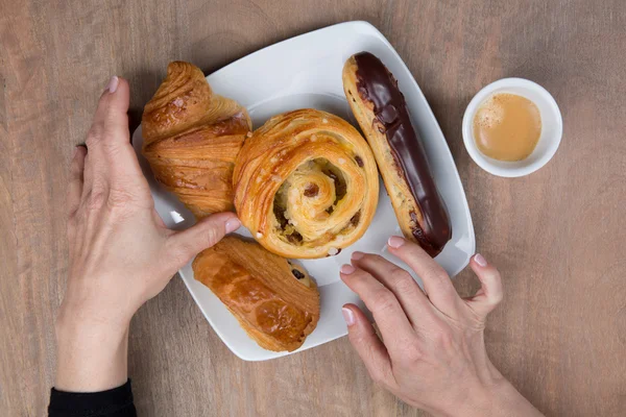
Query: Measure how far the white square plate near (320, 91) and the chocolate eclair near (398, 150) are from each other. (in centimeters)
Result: roughly 7.8 cm
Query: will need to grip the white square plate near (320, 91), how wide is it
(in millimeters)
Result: roughly 230 mm
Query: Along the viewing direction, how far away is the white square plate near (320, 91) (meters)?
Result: roughly 0.594 m
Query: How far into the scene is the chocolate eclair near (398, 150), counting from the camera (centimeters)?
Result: roughly 55.5 cm
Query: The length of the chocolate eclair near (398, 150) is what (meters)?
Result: roughly 0.142 m
